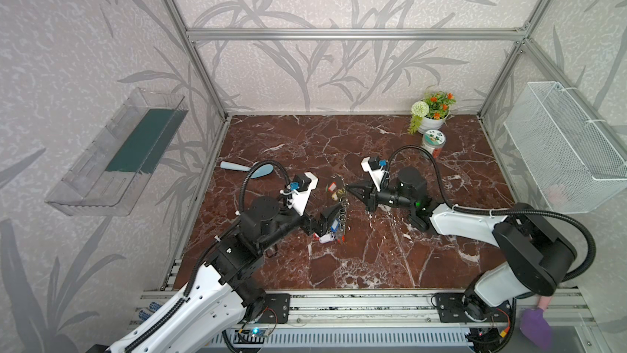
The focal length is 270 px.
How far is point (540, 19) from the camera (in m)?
0.92
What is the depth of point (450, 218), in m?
0.60
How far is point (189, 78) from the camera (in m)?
1.04
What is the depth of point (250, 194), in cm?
98.7
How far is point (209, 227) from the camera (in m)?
0.91
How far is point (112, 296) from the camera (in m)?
0.68
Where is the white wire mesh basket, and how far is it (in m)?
(570, 174), 0.789 m
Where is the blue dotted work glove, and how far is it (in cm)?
(153, 307), 75.4 cm
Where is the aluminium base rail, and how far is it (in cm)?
(327, 318), 74.1 cm
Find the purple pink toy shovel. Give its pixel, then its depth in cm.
(533, 325), 71.8 cm
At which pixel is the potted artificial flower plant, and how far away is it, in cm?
(430, 112), 106.6 cm
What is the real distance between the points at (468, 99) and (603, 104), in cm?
54.2
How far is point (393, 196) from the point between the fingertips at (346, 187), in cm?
14.5
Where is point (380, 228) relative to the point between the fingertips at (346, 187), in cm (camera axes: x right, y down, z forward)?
11.4, 15.6, 10.1
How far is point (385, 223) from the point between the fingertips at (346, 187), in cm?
22.5
